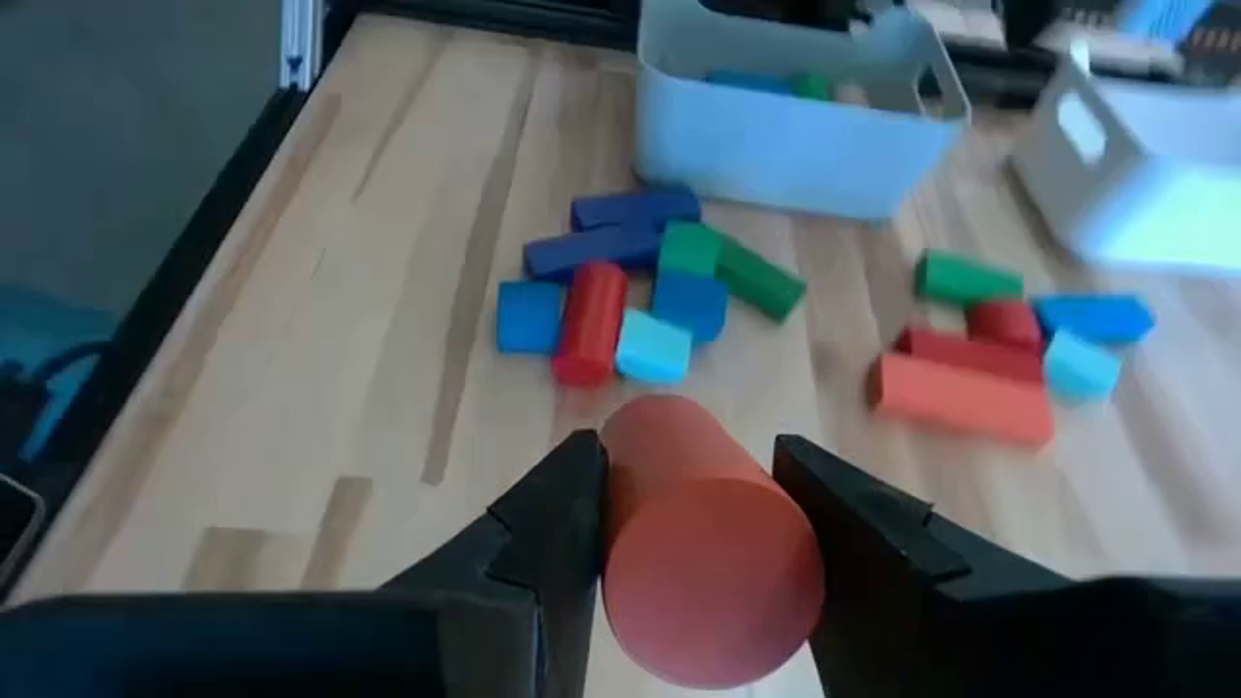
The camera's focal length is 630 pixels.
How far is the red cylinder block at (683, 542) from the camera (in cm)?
8.1
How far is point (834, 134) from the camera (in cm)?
36.2
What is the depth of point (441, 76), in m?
0.46
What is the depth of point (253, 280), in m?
0.33
